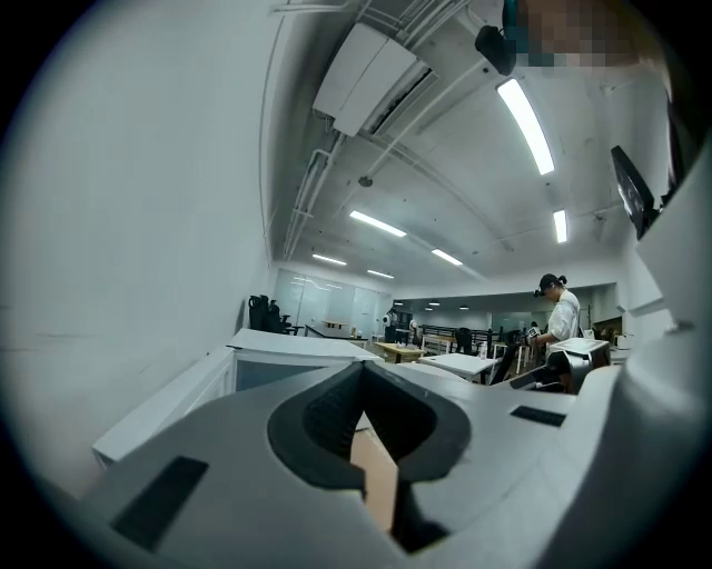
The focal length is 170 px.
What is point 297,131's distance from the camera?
167.3 cm

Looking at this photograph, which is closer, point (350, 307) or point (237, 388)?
point (237, 388)

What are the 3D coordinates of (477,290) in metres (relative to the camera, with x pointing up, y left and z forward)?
(-0.254, -3.880, 4.788)

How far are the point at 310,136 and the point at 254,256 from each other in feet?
6.389

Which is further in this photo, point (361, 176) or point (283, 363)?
point (361, 176)

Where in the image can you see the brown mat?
(378, 477)

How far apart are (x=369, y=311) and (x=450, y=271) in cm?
311.8

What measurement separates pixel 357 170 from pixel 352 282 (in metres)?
3.610

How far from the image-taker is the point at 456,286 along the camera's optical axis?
16.860 feet

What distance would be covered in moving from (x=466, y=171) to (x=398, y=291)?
4221 millimetres

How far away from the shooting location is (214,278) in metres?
0.891

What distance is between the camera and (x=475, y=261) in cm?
505.4

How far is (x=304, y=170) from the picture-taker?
8.718 ft

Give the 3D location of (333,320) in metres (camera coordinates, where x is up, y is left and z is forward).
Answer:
(-1.219, 0.801, 5.287)

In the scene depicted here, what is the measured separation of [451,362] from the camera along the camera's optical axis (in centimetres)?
148.8

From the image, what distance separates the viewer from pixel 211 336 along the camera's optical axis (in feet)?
3.183

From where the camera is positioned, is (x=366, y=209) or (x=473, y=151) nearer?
(x=473, y=151)

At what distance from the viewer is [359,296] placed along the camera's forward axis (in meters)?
5.706
